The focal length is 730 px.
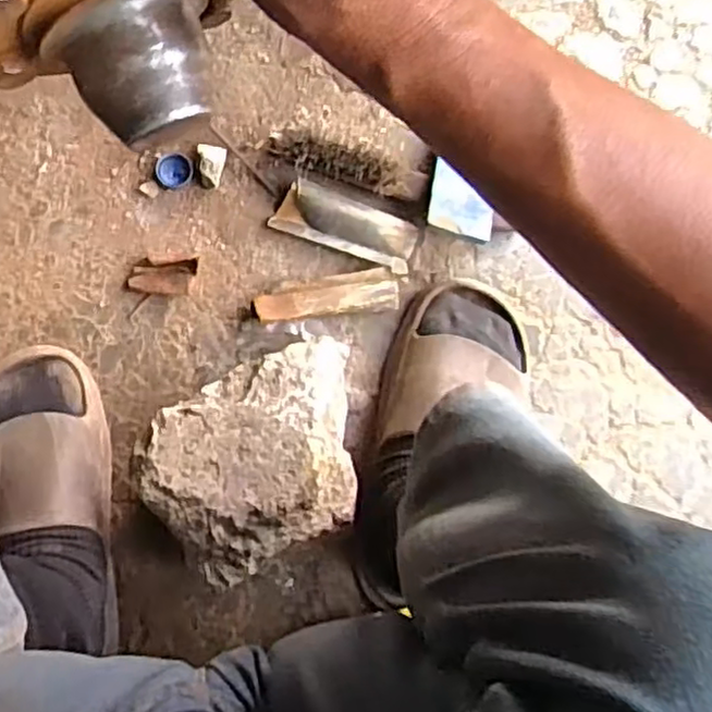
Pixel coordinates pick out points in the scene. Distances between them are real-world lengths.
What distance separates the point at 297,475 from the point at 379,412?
0.387 feet

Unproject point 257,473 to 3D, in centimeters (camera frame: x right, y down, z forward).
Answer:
(-7.8, 8.5, 57.0)

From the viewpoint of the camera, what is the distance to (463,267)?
688mm

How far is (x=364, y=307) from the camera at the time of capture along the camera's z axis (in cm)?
65.4

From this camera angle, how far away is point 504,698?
0.252 metres

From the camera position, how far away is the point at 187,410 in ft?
1.875

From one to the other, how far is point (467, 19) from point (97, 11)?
11.8 centimetres

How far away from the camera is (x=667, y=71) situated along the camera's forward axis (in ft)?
2.249

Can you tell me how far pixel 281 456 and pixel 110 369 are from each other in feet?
0.610

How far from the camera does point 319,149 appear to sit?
613mm

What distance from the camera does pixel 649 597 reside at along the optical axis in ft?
0.793

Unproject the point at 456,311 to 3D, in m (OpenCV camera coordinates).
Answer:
(0.083, -0.042, 0.646)

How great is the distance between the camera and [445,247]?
68.1 cm

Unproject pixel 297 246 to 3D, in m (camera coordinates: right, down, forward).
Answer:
(-0.056, -0.102, 0.662)

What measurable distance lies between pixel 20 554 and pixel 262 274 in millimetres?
293

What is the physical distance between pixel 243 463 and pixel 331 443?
71 mm

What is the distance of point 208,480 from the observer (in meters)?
0.568
